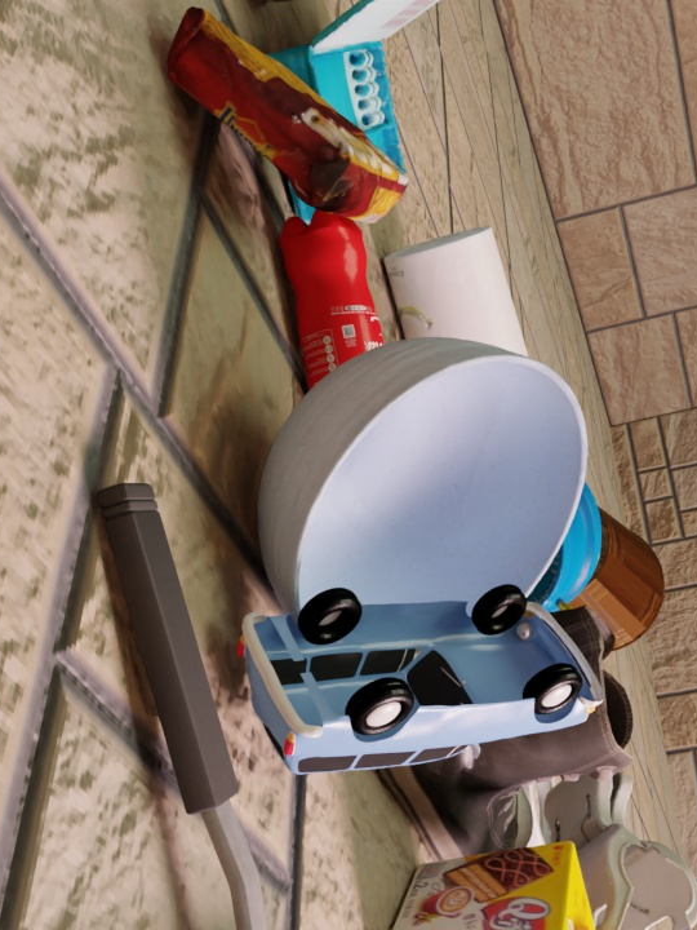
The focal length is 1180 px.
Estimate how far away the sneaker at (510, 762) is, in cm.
63.3
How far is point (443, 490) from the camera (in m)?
0.456
